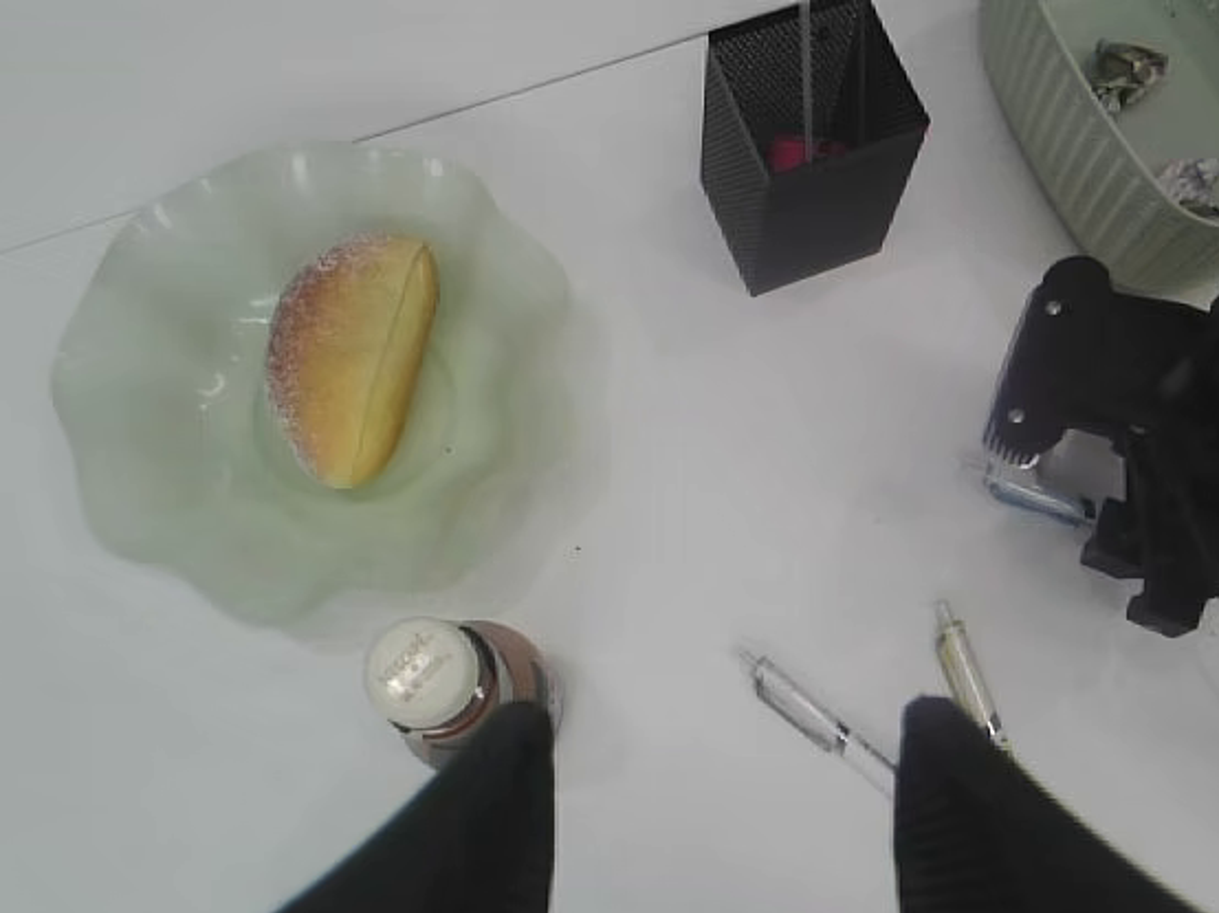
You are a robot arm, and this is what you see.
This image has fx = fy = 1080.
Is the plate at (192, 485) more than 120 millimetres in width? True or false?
True.
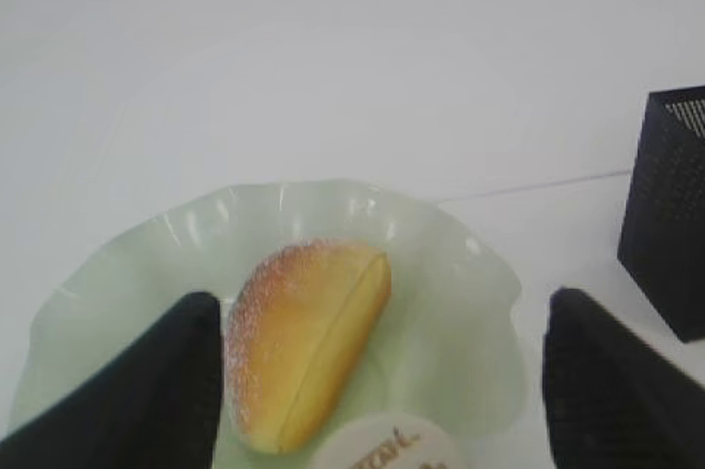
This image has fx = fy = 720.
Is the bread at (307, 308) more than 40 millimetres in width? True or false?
True.
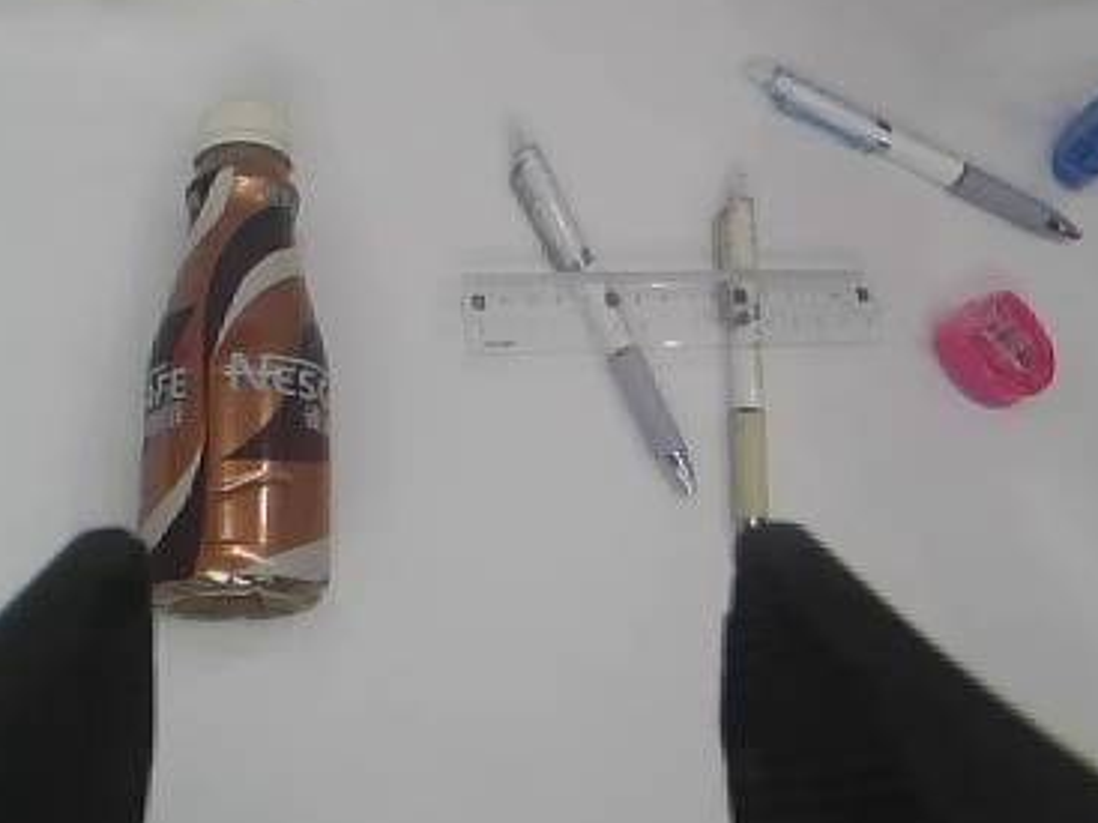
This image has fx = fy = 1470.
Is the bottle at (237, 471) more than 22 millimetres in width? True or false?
True.
